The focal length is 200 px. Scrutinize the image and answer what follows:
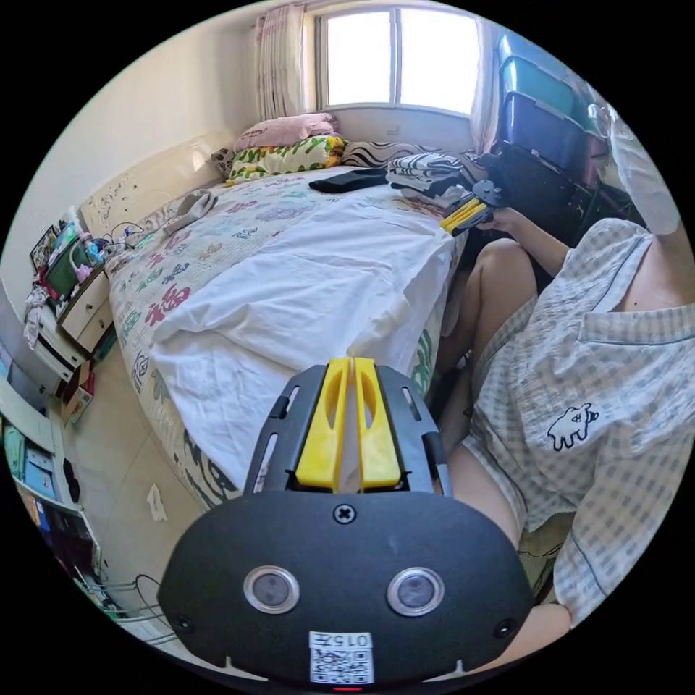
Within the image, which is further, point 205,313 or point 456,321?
point 456,321

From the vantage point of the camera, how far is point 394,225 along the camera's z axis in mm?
409

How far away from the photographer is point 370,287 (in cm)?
27.3

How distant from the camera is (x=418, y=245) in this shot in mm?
353

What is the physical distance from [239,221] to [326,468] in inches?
27.26

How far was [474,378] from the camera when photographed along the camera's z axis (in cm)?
51.7

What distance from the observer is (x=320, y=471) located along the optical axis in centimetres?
6.2

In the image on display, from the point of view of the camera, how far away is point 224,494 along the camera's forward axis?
0.136 metres

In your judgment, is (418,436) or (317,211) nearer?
(418,436)

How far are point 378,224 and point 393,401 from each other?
17.74 inches

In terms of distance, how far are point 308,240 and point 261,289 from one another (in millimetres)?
166

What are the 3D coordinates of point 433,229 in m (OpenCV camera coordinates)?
(0.199, -0.302, 0.415)

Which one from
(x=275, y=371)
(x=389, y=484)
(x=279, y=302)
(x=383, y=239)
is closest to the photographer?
(x=389, y=484)

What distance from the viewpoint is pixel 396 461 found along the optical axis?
0.214 feet

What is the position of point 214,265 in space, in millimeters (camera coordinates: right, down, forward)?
(-293, -190, 354)

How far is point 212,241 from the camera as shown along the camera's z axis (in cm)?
42.0

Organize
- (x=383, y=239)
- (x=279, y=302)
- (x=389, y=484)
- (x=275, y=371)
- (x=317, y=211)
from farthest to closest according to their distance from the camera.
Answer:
(x=317, y=211) → (x=383, y=239) → (x=279, y=302) → (x=275, y=371) → (x=389, y=484)

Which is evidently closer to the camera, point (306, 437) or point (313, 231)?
point (306, 437)

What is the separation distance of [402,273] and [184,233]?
31.08 inches

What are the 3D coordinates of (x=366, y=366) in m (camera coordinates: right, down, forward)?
(0.009, 0.007, 0.114)

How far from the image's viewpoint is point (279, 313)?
22.9cm

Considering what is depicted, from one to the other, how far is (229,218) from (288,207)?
0.222 metres

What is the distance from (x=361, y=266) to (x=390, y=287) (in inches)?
2.52
